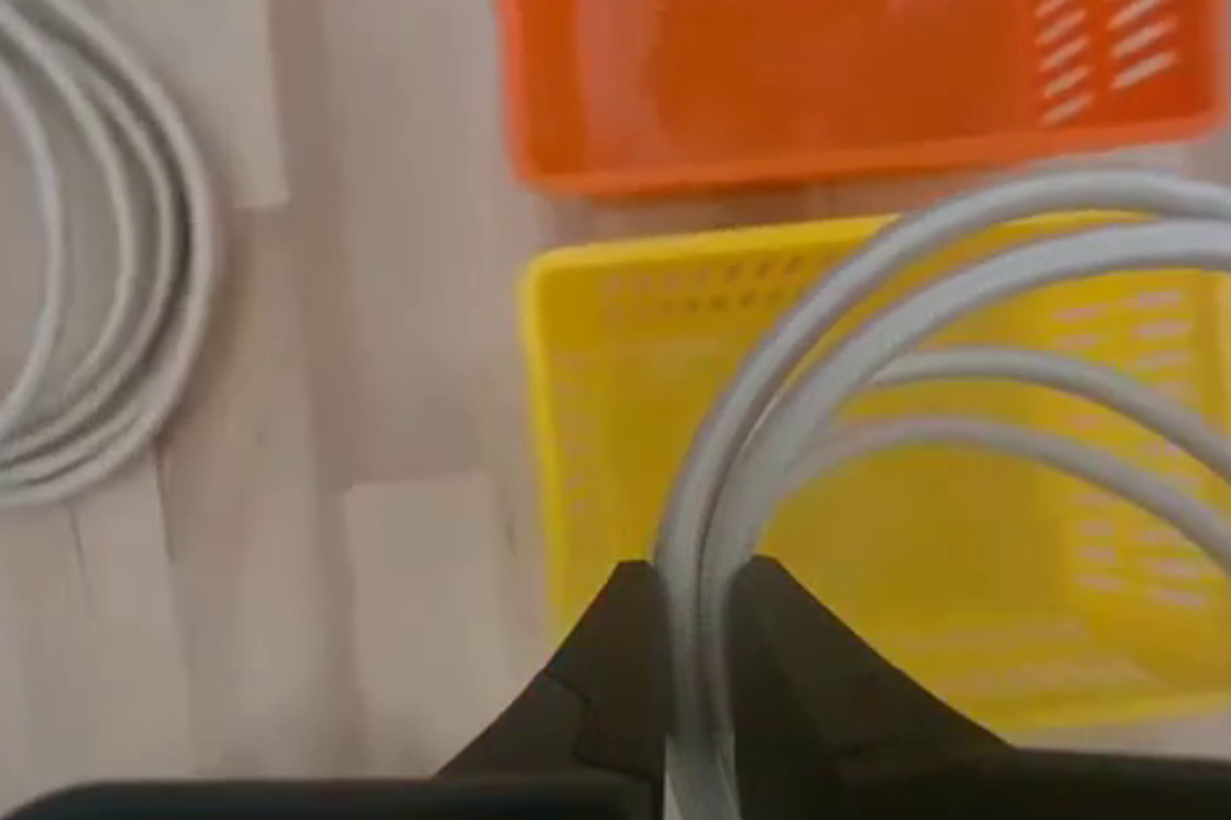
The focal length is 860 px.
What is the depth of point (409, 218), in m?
0.238
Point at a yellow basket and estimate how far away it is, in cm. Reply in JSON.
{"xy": [1017, 587], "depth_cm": 23.7}
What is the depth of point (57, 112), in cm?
22.4
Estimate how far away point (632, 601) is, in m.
0.090
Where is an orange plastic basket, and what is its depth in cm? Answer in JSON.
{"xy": [699, 75], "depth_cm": 23.4}
